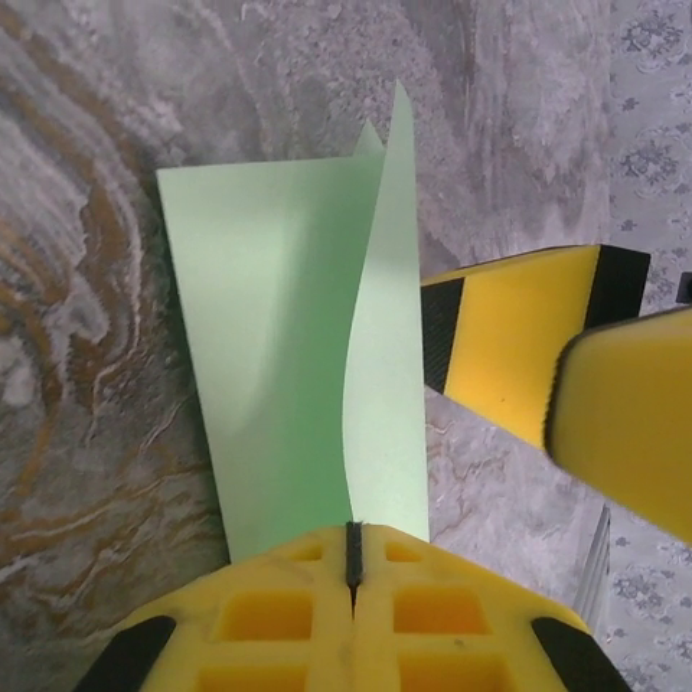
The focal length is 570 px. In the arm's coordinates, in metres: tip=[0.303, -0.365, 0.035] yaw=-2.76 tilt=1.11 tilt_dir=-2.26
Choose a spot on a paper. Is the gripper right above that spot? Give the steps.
Paper: at (294, 253)
Spot straight below the gripper: (292, 546)
Error right in the image ~ -0.001 m
Error up in the image ~ 0.051 m
Image right, in the arm's axes = (cos(yaw), sin(yaw)) = (cos(-2.76), sin(-2.76)) = (-0.928, -0.372)
Image up, in the arm's axes = (-sin(yaw), cos(yaw)) = (0.372, -0.928)
Move = error right * image right + error up * image up = -0.001 * (-0.928, -0.372) + 0.051 * (0.372, -0.928) = (0.020, -0.047) m
Target = tip + move = (0.303, -0.365) + (0.020, -0.047) = (0.323, -0.412) m
Length of the move = sqrt(0.020**2 + (-0.047)**2) = 0.051 m
Lined up (within 0.02 m)? 0.051 >= 0.02, so no
